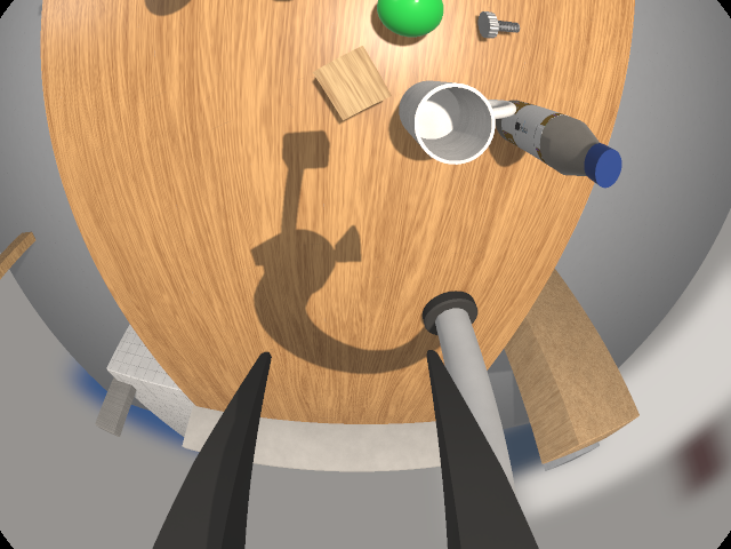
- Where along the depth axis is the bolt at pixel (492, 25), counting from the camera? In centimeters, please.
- It's roughly 16.0 cm from the lens.
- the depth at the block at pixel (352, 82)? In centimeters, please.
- The depth is 19.4 cm.
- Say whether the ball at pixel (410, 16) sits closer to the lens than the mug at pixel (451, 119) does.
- Yep
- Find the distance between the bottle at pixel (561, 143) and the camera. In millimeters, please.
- Maybe 156 mm.
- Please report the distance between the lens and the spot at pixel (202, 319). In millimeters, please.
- Its depth is about 439 mm.
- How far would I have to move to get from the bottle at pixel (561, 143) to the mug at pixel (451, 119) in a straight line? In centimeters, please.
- roughly 12.3 cm
